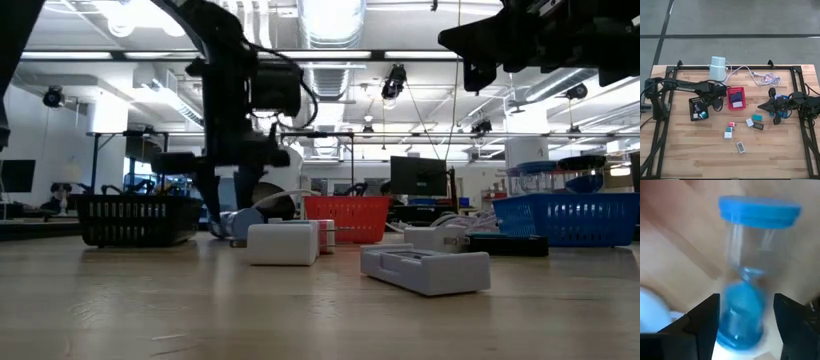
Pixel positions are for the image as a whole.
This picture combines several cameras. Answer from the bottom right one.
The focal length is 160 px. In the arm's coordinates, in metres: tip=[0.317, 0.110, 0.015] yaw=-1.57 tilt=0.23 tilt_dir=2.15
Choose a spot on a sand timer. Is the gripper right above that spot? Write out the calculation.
Sand timer: pixel (748, 270)
Spot straight below the gripper: (749, 297)
Error right in the picture: about -0.003 m
Error up in the picture: about 0.011 m
Picture right, in the arm's axes = (cos(yaw), sin(yaw)) = (cos(-1.57), sin(-1.57)) = (0.001, -1.000)
Picture up, in the arm's axes = (-sin(yaw), cos(yaw)) = (1.000, 0.001)
Move = error right * picture right + error up * picture up = -0.003 * (0.001, -1.000) + 0.011 * (1.000, 0.001) = (0.011, 0.003) m
New position = tip + move = (0.317, 0.110) + (0.011, 0.003) = (0.328, 0.113) m
Distance to move = sqrt(0.011^2 + 0.003^2) = 0.011 m
Lined up (within 0.02 m)? 0.011 < 0.02, so yes
